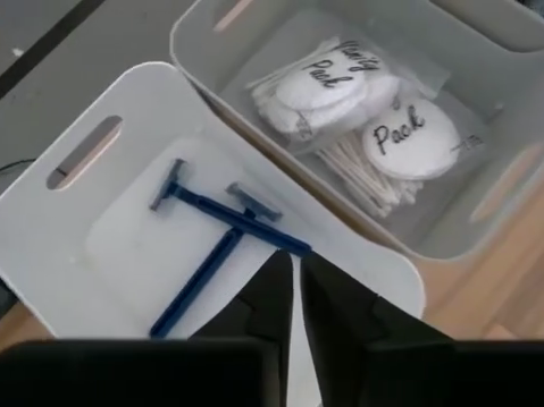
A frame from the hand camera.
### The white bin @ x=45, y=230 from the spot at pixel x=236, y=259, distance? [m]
Approximately 0.119 m

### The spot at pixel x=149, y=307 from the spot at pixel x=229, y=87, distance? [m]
Approximately 0.168 m

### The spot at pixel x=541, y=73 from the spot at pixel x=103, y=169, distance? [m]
Approximately 0.263 m

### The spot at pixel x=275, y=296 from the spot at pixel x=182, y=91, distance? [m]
Approximately 0.169 m

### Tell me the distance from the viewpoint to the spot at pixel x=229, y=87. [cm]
Approximately 27.4 cm

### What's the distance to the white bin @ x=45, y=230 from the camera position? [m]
Approximately 0.219 m

